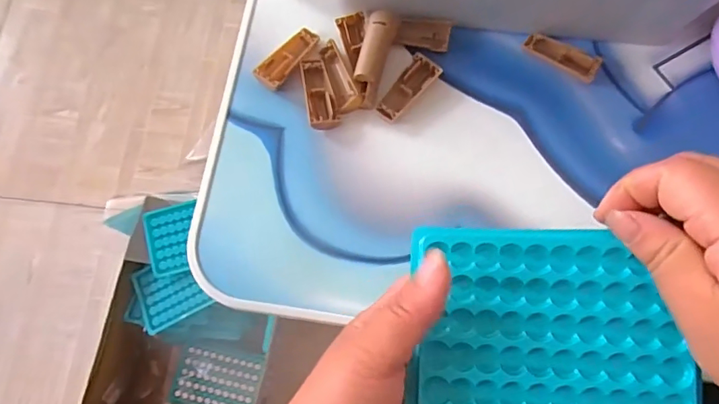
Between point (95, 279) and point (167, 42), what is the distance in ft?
1.47

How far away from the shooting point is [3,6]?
102.2 centimetres

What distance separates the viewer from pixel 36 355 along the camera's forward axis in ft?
2.71

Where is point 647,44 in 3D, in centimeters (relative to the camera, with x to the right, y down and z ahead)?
(19.4, -10.6, 34.1)

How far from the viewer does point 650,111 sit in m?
0.33

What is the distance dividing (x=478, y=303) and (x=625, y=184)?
0.08m

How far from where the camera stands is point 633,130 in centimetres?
32.9

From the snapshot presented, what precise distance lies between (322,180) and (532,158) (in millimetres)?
135

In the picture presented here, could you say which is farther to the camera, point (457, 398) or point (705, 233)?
point (457, 398)

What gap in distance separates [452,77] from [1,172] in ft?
3.05

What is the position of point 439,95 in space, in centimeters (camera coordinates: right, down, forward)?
(5.3, -7.0, 33.7)

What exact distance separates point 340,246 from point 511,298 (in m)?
0.11

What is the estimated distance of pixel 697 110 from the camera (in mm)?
328

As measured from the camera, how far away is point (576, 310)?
0.763 ft

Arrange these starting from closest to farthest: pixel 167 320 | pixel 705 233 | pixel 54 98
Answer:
pixel 705 233 < pixel 167 320 < pixel 54 98

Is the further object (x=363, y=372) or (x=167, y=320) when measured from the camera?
(x=167, y=320)

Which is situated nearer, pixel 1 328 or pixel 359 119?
pixel 359 119

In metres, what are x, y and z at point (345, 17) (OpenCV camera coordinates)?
(-0.010, -0.127, 0.349)

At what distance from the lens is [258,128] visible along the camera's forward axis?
13.33 inches

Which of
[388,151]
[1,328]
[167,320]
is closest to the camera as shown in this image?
[388,151]

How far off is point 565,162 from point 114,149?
829 millimetres

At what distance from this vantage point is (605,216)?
0.23 meters

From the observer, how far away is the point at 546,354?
233mm
